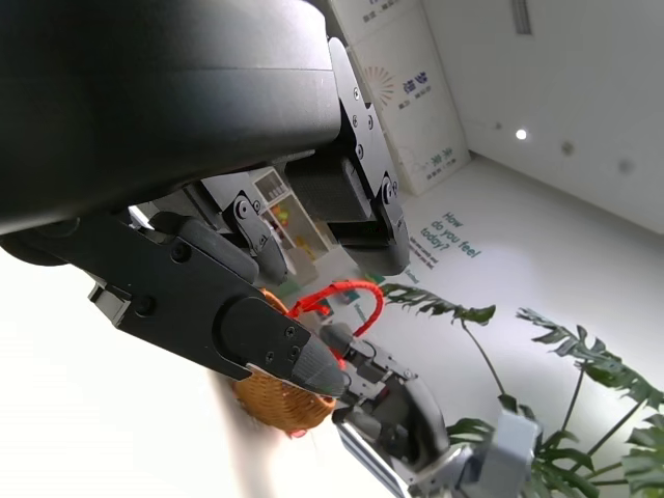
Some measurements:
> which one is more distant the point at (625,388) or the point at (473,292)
The point at (473,292).
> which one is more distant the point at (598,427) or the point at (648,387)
The point at (598,427).
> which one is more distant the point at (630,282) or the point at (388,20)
The point at (388,20).
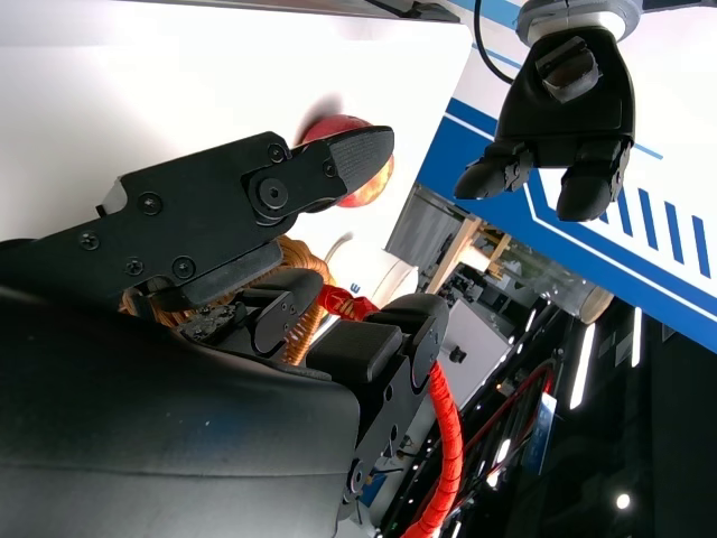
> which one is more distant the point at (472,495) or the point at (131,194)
The point at (472,495).
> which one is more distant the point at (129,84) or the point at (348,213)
The point at (348,213).
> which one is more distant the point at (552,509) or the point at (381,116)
The point at (552,509).
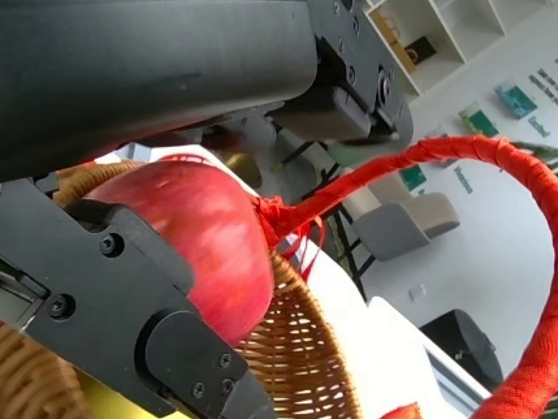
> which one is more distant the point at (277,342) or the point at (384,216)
The point at (384,216).
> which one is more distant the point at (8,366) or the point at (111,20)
The point at (8,366).
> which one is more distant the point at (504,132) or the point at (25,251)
The point at (504,132).
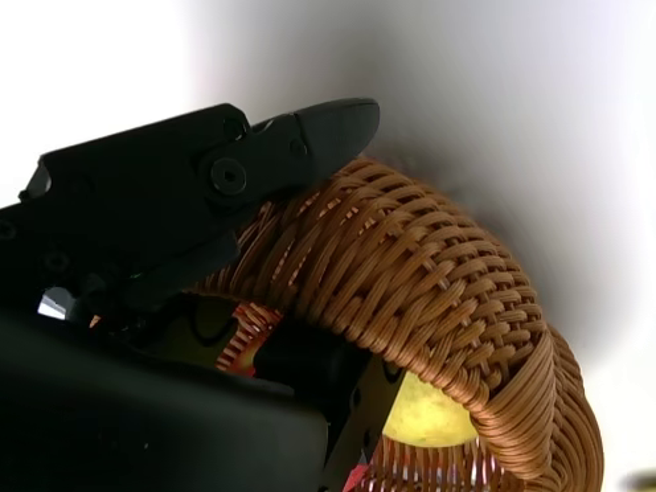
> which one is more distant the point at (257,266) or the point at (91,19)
The point at (91,19).
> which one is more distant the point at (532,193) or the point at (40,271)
The point at (532,193).
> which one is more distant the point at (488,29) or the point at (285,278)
The point at (488,29).
